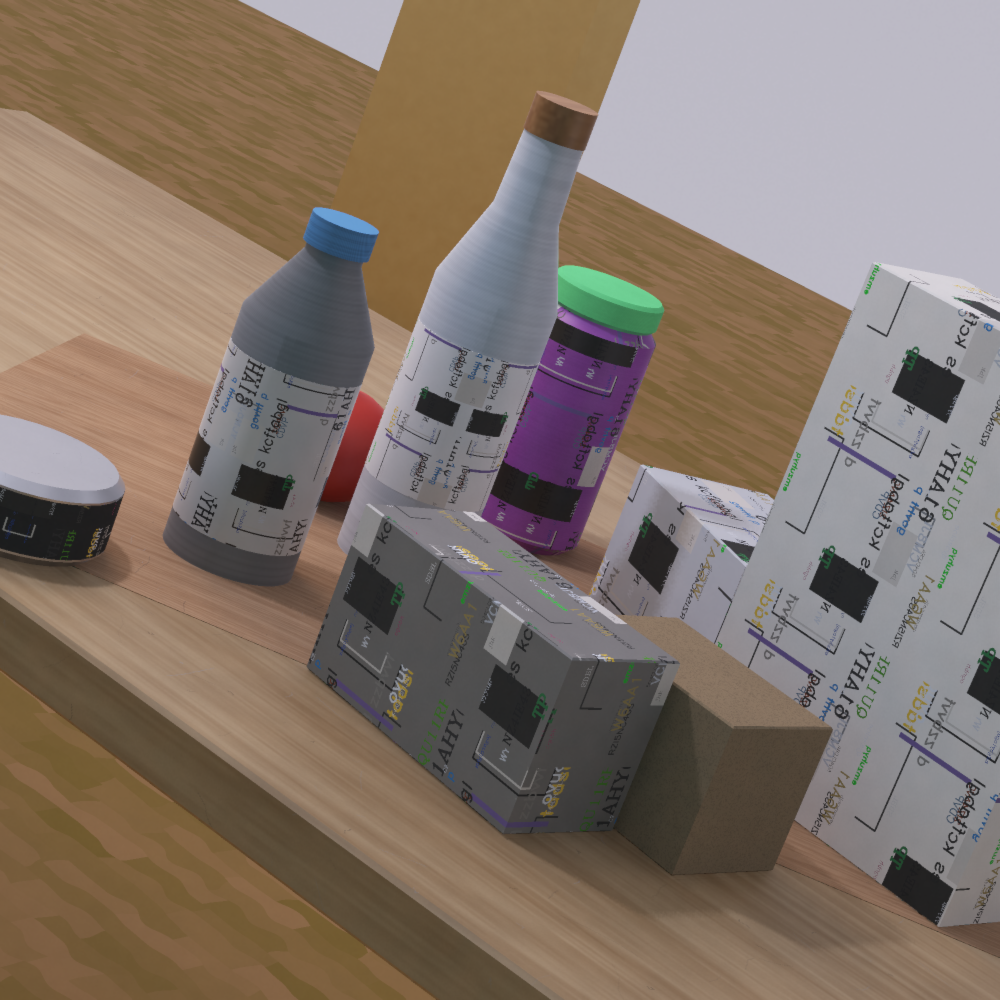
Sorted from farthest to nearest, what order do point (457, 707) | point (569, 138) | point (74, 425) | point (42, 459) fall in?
1. point (74, 425)
2. point (569, 138)
3. point (42, 459)
4. point (457, 707)

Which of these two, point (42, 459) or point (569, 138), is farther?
point (569, 138)

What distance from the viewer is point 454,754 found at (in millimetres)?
1048

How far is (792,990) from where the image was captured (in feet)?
3.246

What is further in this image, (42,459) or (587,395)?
(587,395)

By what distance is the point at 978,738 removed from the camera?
108.7 centimetres

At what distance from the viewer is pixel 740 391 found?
16.275 ft

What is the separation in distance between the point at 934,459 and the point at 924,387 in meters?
0.030

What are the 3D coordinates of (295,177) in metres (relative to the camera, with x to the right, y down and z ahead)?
(-0.402, -0.634, 5.338)

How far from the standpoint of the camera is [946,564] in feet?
3.618

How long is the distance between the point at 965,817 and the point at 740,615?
14.4 cm

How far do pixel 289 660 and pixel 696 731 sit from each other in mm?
180

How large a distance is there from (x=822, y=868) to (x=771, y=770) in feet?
0.249

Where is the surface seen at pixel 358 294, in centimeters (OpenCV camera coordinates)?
(-6.1, -8.8, 116.5)

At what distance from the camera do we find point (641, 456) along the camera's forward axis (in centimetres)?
425.6

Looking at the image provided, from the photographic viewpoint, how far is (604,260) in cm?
568.3

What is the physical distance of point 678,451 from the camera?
14.343 ft
